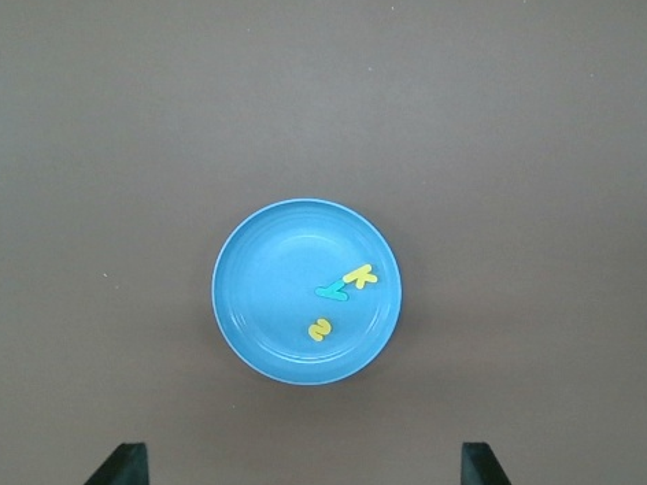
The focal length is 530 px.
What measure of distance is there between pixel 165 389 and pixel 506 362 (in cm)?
38.0

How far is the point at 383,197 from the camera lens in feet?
1.853

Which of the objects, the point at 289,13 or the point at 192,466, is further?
the point at 192,466

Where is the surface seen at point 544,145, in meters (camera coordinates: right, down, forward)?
(0.233, -0.102, 0.552)

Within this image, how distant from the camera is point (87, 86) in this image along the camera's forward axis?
1.862 feet

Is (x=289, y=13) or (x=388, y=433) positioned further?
(x=388, y=433)

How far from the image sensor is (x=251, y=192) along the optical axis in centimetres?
57.0

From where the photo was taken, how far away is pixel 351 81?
0.555 m

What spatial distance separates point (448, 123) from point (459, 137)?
1.8cm

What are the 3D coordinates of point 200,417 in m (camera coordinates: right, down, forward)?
(-0.137, 0.196, 0.595)

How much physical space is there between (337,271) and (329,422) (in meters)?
0.172

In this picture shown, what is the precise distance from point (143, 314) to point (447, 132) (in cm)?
38.3

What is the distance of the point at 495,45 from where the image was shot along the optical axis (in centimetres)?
54.5

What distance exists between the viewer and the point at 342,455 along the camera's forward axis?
0.592 m

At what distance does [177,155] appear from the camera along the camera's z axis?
1.871 ft

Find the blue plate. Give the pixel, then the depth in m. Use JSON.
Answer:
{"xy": [276, 276], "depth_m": 0.571}

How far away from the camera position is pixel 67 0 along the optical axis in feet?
1.838
